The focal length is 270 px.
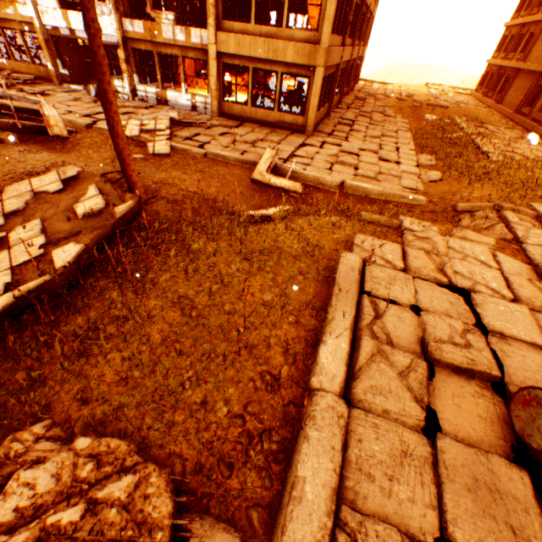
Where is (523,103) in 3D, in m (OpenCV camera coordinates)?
(19.71, -13.04, 21.12)

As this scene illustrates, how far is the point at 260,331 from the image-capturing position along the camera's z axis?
352cm

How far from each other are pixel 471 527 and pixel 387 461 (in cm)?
68

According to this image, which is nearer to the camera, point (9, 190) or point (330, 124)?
point (9, 190)

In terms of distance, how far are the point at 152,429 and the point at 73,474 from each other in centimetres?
69

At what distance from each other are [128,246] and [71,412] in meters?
3.16

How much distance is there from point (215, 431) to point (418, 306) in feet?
10.5

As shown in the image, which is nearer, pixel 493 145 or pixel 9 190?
pixel 9 190

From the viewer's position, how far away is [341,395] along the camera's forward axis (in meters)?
2.85

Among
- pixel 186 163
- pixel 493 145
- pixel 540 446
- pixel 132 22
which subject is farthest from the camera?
pixel 493 145

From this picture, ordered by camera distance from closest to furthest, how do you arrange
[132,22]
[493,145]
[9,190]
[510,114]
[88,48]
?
[9,190]
[132,22]
[493,145]
[510,114]
[88,48]

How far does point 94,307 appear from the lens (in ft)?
13.5

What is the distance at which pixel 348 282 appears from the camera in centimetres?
407

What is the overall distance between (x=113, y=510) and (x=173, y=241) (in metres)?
3.77

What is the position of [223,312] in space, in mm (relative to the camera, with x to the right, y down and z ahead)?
(-639, 558, 3682)

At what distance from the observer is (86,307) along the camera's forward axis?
415 cm

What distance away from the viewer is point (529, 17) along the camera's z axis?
23688 millimetres

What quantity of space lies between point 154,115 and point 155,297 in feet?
41.5

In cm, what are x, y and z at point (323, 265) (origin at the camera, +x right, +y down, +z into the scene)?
(91, -10, 473)

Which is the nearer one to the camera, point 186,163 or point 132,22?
point 186,163

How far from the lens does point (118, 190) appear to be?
5.64 m

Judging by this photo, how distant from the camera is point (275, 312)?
379 centimetres

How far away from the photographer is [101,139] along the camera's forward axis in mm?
10156
